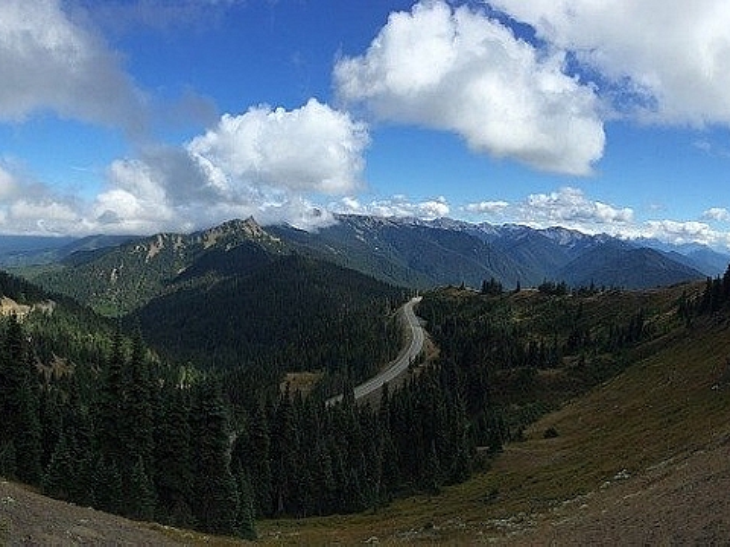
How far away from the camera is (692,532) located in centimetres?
2557

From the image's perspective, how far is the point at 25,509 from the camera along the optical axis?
34475 millimetres

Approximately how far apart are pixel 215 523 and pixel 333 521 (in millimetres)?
21762

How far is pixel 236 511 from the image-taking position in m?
61.8

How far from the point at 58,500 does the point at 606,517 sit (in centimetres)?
4013

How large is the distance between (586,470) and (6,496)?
48982 millimetres

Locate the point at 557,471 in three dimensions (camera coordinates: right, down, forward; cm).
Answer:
(2027, 2097, 6656)

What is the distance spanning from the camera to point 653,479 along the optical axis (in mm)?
44262

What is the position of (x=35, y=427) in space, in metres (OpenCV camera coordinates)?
(-32.59, 15.27, 60.49)

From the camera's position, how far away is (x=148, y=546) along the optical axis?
3629cm

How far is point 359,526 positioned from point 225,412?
19.2 metres

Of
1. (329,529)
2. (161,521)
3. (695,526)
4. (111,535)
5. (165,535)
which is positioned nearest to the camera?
(695,526)

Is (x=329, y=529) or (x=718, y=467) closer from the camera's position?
(x=718, y=467)

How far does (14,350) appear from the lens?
64556 mm

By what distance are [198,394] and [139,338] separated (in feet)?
38.1

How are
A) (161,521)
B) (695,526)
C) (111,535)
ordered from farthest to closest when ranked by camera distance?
(161,521), (111,535), (695,526)

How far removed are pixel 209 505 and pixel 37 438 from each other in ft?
59.5

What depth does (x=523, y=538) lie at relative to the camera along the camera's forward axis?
3745 cm

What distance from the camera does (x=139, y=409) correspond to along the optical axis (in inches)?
2380

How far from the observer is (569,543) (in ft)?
104

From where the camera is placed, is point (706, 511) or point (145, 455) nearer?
point (706, 511)

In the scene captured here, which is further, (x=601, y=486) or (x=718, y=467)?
(x=601, y=486)

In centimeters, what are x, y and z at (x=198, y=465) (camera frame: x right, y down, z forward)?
(-1734, 1998, 6412)
